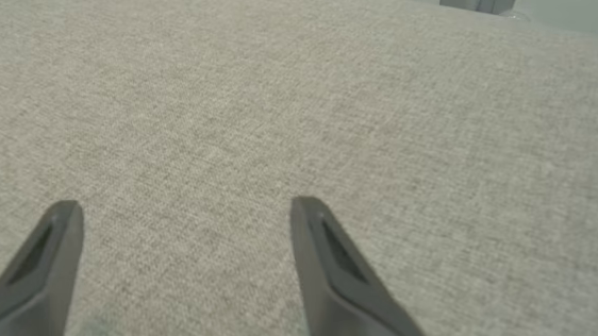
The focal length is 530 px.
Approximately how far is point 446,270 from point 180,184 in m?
0.072

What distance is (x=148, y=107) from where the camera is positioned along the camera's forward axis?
18.1 centimetres

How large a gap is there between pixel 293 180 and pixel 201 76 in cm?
6.9

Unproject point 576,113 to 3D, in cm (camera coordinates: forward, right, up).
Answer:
(19.7, 8.9, 1.8)

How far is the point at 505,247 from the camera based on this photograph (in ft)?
0.469

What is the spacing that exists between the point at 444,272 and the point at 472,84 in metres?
0.097

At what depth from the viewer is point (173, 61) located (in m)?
0.210

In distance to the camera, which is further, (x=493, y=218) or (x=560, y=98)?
(x=560, y=98)

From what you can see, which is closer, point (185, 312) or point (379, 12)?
point (185, 312)

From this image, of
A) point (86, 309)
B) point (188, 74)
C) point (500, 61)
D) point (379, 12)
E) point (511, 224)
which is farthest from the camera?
point (379, 12)

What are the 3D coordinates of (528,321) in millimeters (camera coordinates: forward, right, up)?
(126, 48, -33)

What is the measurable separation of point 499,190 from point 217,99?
92 mm

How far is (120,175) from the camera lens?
0.152 m

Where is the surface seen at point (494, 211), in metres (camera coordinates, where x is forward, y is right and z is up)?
(0.153, 0.050, -0.011)

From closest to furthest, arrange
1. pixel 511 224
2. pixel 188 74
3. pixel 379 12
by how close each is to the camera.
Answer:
pixel 511 224, pixel 188 74, pixel 379 12

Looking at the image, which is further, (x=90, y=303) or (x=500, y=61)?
(x=500, y=61)

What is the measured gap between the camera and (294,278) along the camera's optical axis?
12.9 cm

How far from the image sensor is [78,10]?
252 mm

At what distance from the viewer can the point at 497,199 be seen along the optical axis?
0.157 metres

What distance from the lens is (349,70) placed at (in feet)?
0.694

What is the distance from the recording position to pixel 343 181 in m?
0.157

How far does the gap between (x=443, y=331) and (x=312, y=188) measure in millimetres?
51

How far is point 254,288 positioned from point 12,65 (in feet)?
0.500
